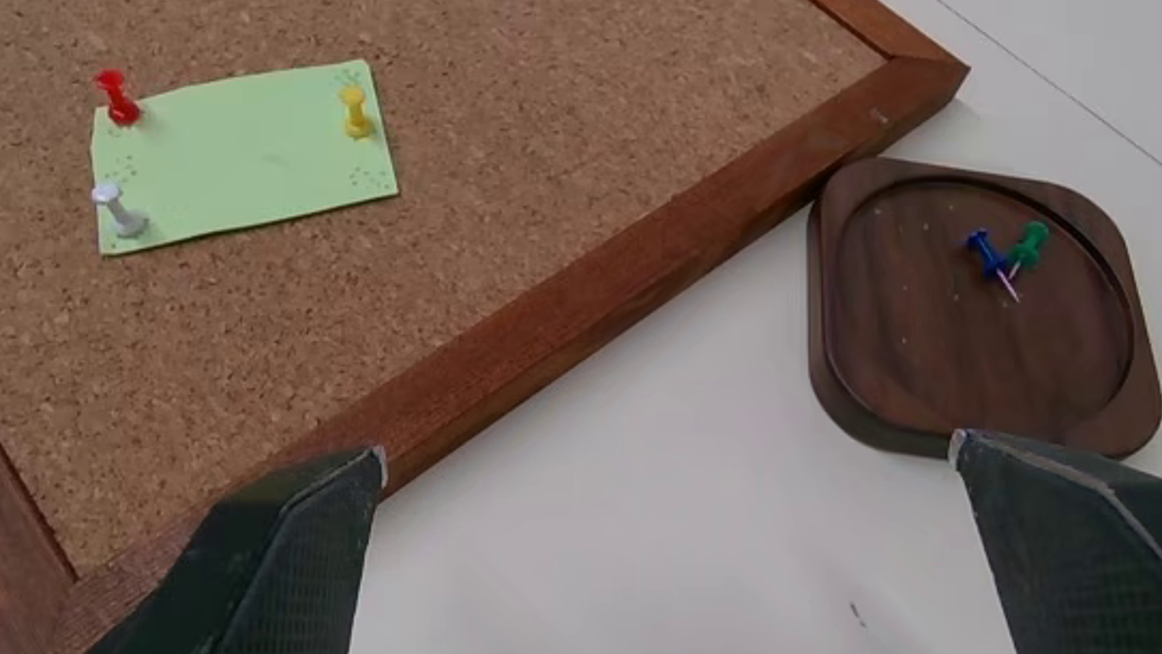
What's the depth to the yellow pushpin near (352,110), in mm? 224 mm.
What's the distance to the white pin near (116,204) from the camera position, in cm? 20.1 cm.
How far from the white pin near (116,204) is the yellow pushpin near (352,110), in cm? 6.3 cm.
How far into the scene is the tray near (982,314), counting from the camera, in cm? 22.6 cm.
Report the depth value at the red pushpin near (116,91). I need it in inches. 8.6 in.
